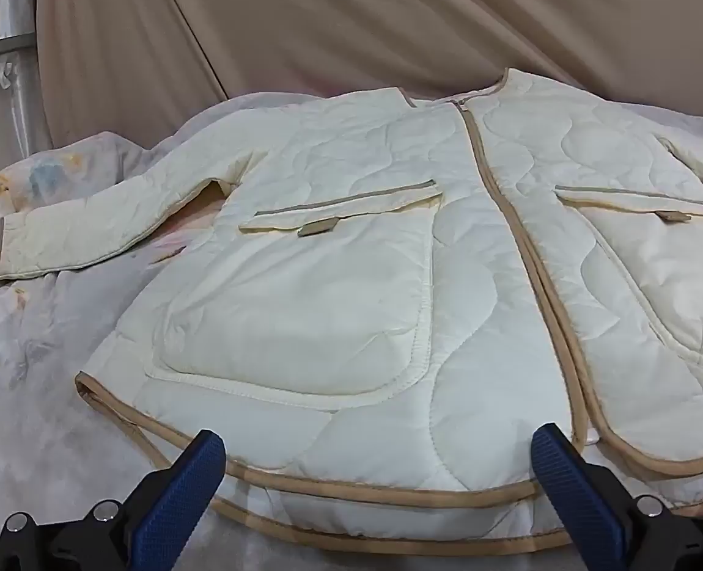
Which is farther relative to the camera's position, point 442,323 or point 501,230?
point 501,230

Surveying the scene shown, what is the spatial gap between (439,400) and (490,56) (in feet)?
1.824

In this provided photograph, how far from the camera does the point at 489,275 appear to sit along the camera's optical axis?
0.184 meters

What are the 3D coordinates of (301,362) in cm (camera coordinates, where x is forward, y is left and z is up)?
(15.2, 2.1, -3.1)

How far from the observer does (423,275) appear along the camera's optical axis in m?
0.189

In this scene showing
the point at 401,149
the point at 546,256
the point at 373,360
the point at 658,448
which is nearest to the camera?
the point at 658,448

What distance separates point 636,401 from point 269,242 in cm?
23.6

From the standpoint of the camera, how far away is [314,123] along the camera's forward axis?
455mm

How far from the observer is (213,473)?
3.85 inches

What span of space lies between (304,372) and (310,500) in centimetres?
5.3

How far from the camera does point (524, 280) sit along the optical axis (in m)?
0.177

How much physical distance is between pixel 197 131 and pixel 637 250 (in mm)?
589

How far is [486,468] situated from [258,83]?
647 millimetres

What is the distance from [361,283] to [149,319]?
0.445 ft

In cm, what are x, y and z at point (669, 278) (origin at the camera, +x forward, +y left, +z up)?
(14.5, -16.4, 0.8)

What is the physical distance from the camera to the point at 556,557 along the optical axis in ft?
0.275

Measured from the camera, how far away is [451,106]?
0.435 meters

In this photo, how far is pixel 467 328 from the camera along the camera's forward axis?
6.10 inches

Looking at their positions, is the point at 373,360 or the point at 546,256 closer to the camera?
the point at 373,360

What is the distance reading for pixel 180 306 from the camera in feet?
0.678

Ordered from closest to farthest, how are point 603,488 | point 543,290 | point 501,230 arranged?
point 603,488, point 543,290, point 501,230

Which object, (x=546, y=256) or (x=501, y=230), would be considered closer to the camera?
(x=546, y=256)

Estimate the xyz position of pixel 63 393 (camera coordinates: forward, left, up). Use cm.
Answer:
(19.4, 19.9, -6.7)
